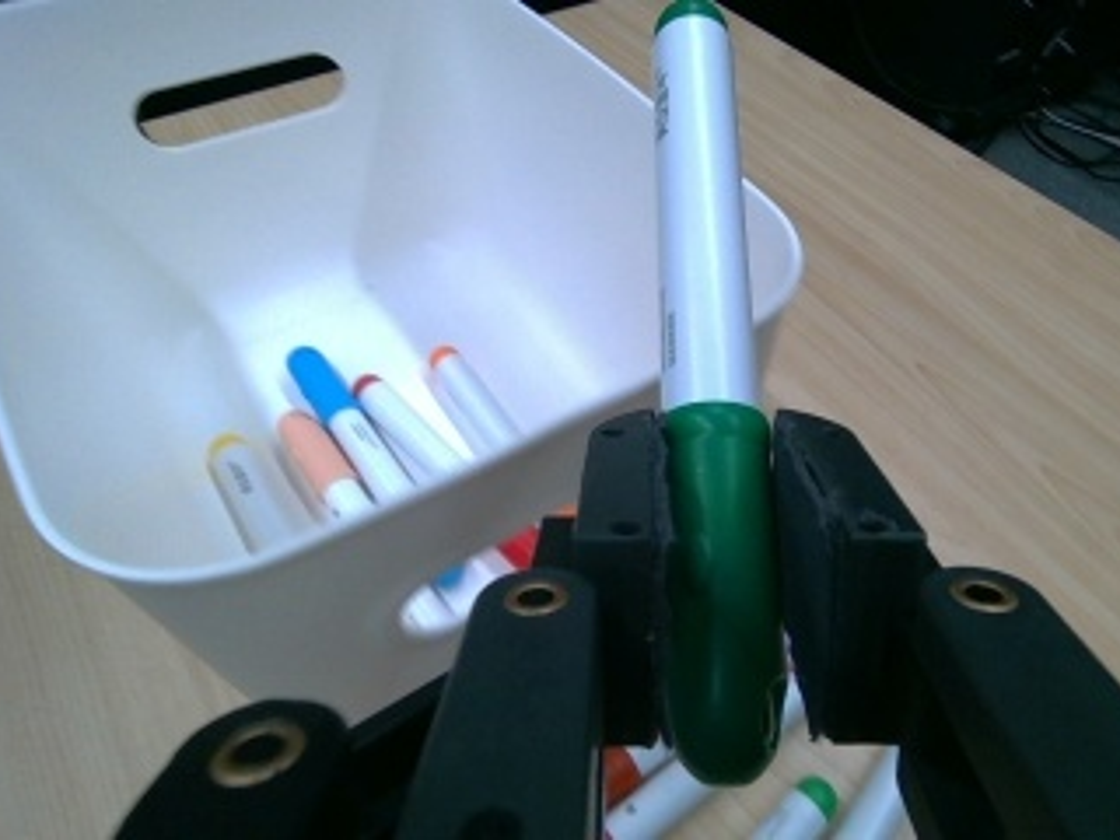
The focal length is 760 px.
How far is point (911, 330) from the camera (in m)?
0.395
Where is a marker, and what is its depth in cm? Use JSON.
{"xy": [722, 684], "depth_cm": 8.4}
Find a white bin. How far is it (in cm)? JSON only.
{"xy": [414, 218], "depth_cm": 38.4}
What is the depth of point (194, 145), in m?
0.310
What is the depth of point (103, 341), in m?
0.279
